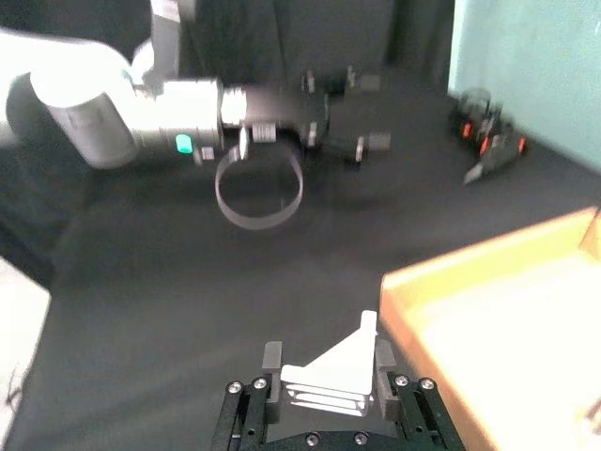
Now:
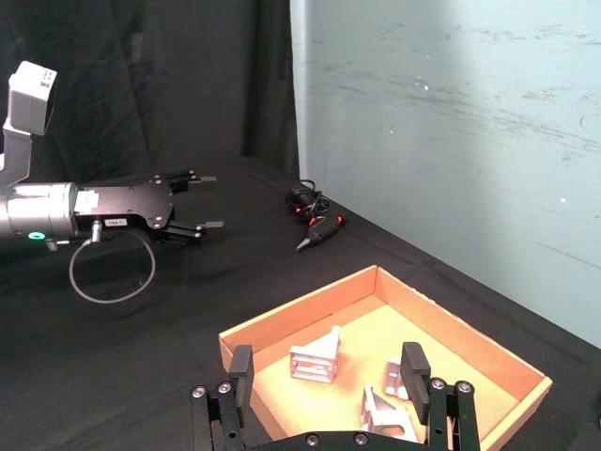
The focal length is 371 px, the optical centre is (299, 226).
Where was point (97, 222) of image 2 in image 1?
[244, 129]
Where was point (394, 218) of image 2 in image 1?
[576, 148]
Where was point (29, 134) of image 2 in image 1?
[179, 21]
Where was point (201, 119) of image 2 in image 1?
[342, 19]
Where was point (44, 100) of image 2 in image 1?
out of view
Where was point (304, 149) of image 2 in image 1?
[457, 57]
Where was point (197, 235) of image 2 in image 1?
[359, 155]
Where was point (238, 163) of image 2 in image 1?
[383, 71]
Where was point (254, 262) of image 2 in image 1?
[411, 192]
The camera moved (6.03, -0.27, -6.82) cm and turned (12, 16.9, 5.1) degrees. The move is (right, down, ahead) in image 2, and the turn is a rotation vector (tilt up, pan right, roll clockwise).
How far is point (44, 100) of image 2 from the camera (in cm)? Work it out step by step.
In image 1: out of view, so can't triangulate
Estimated depth ~ 28.0 cm
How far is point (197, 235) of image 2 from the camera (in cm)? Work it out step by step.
In image 1: (359, 155)
Lens distortion: small
With the camera's turn undone = (359, 155) rotated by (-12, -16.9, -5.1) degrees = (245, 234)
Shift in x = 245 - 197 = 48 px
Pixels from centre = 245 - 299 = -54 px
Depth = (focal length * move right - pixels from centre * move ahead) / shift = (371 * 6.03 - (-54) * (-6.82)) / 48 = (2237.13 - 368.28) / 48 = 1868.85 / 48 = 38.9 cm
